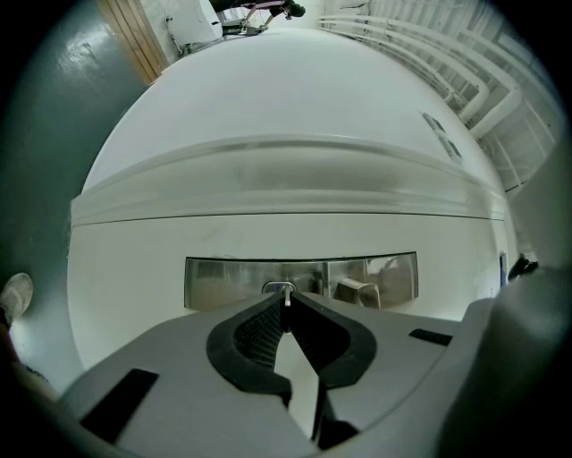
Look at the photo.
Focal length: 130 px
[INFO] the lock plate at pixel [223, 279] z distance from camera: 14.6 centimeters
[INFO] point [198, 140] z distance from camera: 17.7 centimeters
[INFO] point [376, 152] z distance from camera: 16.9 centimeters
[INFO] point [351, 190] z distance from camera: 17.0 centimeters
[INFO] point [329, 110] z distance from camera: 20.6 centimeters
